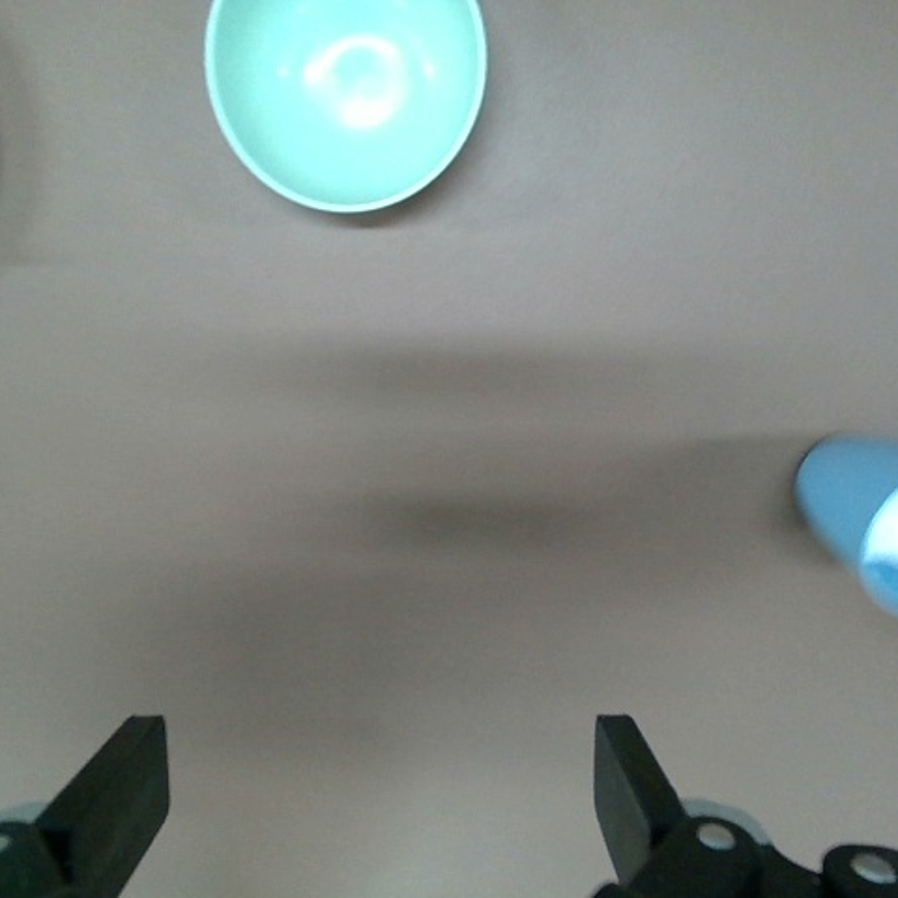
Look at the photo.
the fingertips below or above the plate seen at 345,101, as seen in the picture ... below
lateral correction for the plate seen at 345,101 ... left
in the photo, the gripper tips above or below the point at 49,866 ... above
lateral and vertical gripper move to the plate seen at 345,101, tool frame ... left 0.035m, then up 0.233m
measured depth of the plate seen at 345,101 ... 0.388m
